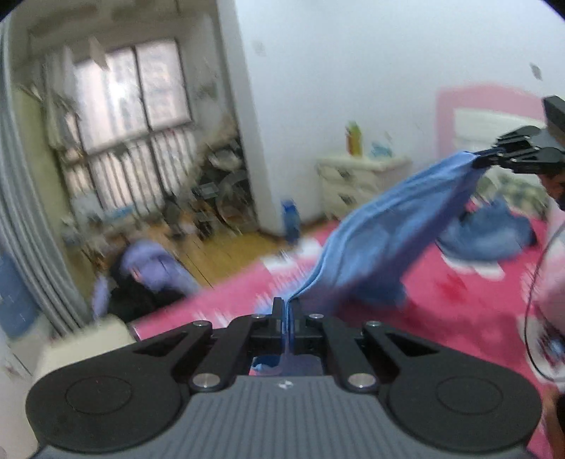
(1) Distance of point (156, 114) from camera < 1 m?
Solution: No
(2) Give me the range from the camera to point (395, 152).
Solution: 1.61 m
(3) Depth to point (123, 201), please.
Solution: 2.51 m
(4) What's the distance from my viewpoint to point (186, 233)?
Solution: 2.28 m
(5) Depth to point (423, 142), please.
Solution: 1.40 m
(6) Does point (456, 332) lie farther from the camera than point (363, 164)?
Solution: No
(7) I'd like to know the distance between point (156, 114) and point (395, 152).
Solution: 2.40 m
